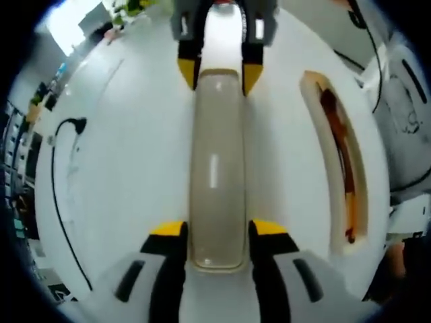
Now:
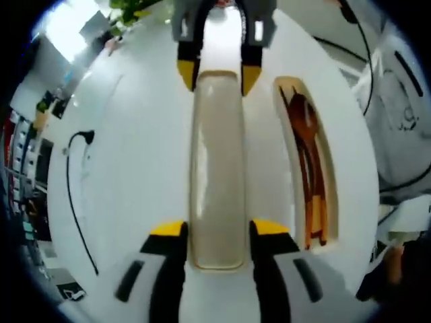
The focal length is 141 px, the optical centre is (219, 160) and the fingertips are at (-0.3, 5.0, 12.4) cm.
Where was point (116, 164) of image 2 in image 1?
[110, 161]
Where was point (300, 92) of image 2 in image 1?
[325, 89]
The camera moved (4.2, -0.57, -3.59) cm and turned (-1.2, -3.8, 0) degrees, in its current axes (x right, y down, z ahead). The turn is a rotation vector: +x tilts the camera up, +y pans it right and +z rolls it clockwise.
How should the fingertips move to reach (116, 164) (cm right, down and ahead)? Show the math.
Same point in image 1: (110, 161)
Lens distortion: too large to triangulate
Estimated depth: about 19.8 cm
Right of the camera: about -18.1 cm
Down from the camera: about 0.8 cm
From the fingertips = (right, down, depth) - fingertips = (-18.1, 0.8, 19.8) - (-0.3, 5.0, 12.4) = (-17.8, -4.2, 7.4) cm
Between the fingers? no
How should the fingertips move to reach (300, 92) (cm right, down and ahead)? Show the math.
Same point in image 1: (325, 89)
Lens distortion: too large to triangulate
Estimated depth: about 17.0 cm
Right of the camera: about 12.3 cm
Down from the camera: about -10.3 cm
From the fingertips = (right, down, depth) - fingertips = (12.3, -10.3, 17.0) - (-0.3, 5.0, 12.4) = (12.6, -15.3, 4.6) cm
Between the fingers? no
